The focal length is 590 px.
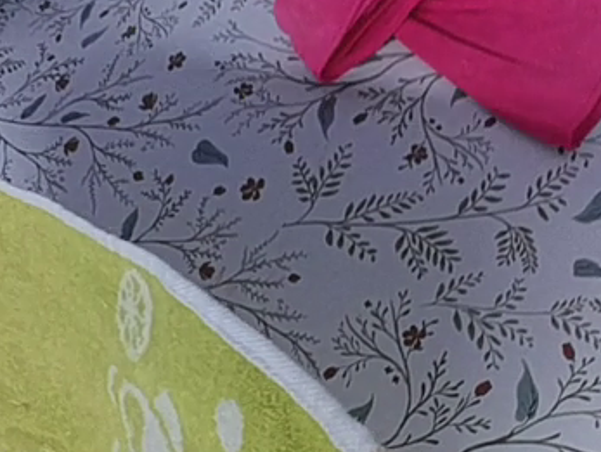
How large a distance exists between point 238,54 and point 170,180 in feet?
0.362

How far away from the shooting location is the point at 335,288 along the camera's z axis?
0.341m

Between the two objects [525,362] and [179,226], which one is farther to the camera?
[179,226]

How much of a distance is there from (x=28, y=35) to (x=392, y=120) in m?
0.389

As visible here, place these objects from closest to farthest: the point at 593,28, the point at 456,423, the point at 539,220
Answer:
the point at 456,423 → the point at 539,220 → the point at 593,28

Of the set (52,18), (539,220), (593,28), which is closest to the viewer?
(539,220)

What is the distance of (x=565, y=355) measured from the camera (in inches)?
11.33

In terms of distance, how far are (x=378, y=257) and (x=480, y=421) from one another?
111 mm

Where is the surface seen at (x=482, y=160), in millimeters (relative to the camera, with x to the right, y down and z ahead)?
(110, -40, 345)

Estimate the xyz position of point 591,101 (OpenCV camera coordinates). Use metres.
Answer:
(0.179, -0.077, 0.328)

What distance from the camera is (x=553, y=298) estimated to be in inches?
11.87

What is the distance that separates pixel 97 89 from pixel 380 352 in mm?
316

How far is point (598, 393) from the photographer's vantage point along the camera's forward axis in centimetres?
27.5

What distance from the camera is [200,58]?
1.455 ft

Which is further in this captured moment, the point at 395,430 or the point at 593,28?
the point at 593,28

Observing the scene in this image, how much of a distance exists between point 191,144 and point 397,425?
235 mm

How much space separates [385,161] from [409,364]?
0.127 metres

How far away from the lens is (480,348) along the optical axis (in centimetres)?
30.3

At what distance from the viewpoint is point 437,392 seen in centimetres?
30.2

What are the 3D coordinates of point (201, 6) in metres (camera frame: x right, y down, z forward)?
(-0.086, -0.182, 0.468)

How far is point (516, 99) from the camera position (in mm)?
341

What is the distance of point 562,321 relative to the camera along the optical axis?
0.968ft
